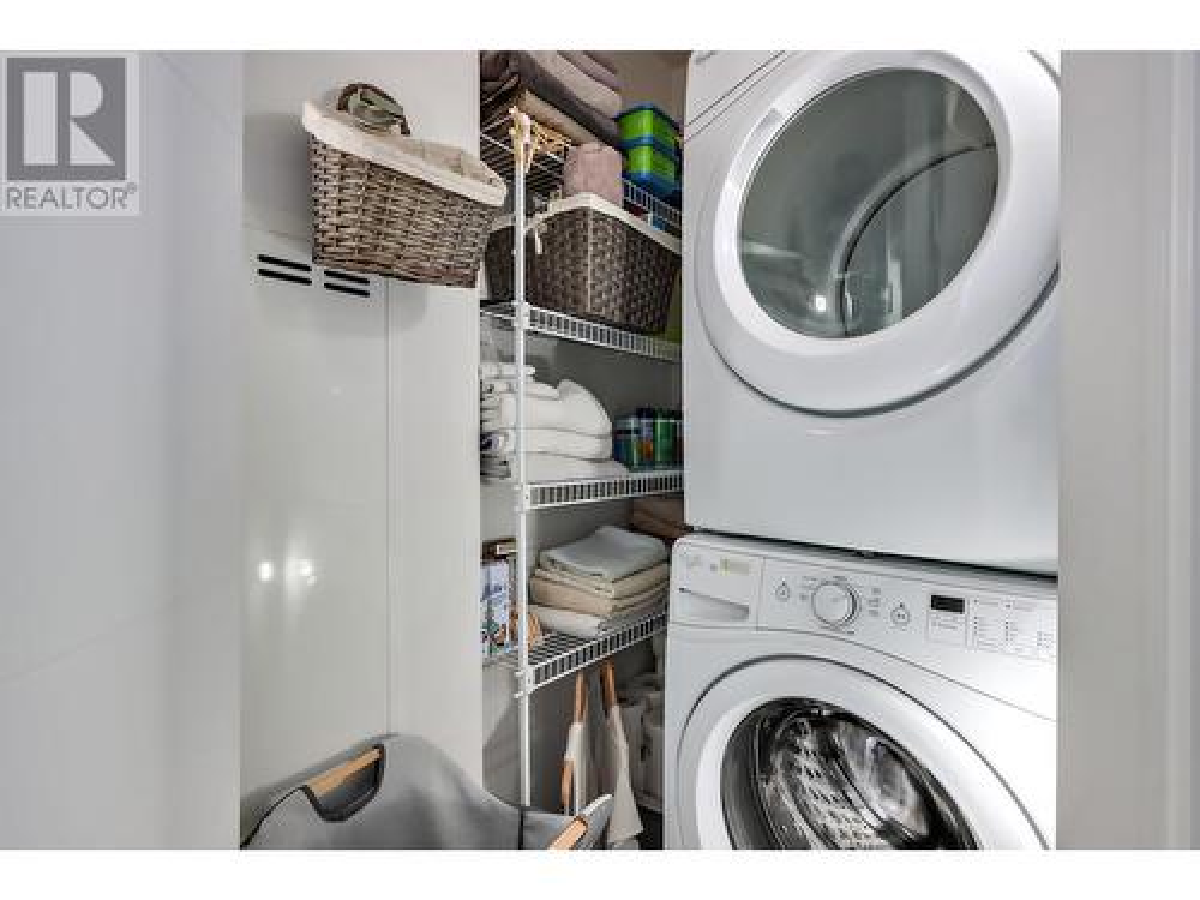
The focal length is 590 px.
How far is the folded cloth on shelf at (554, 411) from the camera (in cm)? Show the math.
Edges: (480, 409), (608, 414)
Actual size ≈ 28.5 cm
Size in pixels = √((608 - 480)² + (414 - 409)²) = 128 px
Distance from the camera = focal length · actual size / size in pixels = 590 · 28.5 / 128 = 131.4 cm
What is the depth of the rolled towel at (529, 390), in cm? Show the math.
Edges: (480, 386), (557, 389)
Actual size ≈ 16.3 cm
Size in pixels = √((557 - 480)² + (389 - 386)²) = 77 px
Distance from the camera = focal length · actual size / size in pixels = 590 · 16.3 / 77 = 124.9 cm
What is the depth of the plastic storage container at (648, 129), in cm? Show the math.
Edges: (618, 127), (679, 127)
Actual size ≈ 15.7 cm
Size in pixels = 679 - 618 = 61 px
Distance from the camera = focal length · actual size / size in pixels = 590 · 15.7 / 61 = 151.9 cm
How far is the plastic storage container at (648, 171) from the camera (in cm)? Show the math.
Edges: (624, 171), (680, 171)
Actual size ≈ 14.5 cm
Size in pixels = 680 - 624 = 56 px
Distance from the camera = focal length · actual size / size in pixels = 590 · 14.5 / 56 = 152.8 cm
